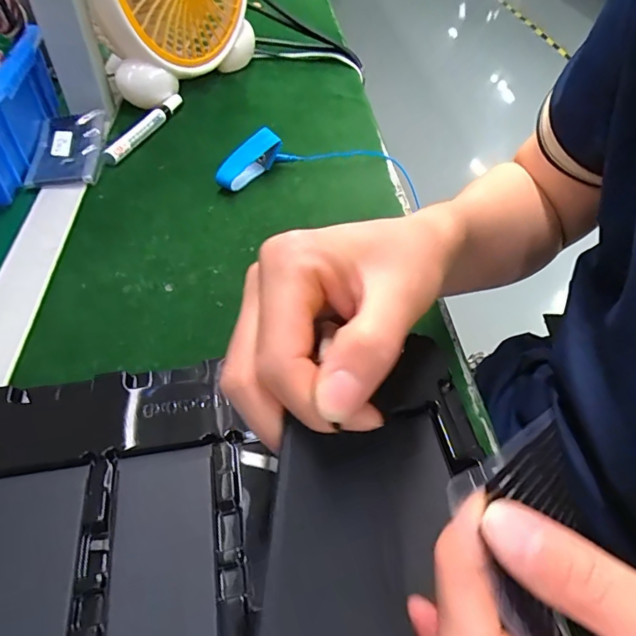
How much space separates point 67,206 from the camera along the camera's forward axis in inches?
16.44

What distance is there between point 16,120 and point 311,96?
329 mm

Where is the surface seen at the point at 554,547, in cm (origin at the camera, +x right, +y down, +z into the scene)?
(6.6, 6.4, 13.1)

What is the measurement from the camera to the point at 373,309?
157mm

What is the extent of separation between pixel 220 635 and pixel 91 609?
58 millimetres

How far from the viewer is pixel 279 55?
0.654 meters

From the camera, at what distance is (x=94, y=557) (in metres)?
0.218

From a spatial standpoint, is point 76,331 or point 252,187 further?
point 252,187

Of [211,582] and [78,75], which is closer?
[211,582]

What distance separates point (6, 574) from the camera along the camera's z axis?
21.0cm

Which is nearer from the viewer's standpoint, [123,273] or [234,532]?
[234,532]

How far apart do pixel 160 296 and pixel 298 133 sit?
0.281m

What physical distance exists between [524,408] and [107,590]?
0.298 metres

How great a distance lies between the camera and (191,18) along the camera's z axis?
56.4 cm

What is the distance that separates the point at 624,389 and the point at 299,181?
323mm

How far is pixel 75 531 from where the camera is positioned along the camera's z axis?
22.3 cm

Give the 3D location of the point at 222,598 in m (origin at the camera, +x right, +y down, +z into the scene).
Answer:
(-0.043, 0.126, 0.209)

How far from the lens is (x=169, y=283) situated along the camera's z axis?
355mm

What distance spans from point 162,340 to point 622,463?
0.941 feet

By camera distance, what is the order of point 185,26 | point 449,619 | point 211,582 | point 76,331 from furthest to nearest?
point 185,26 → point 76,331 → point 211,582 → point 449,619

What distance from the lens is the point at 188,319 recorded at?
0.330m

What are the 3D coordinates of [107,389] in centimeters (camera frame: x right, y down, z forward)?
(-12.1, 4.1, 26.7)

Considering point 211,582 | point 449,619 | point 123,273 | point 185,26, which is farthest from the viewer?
point 185,26
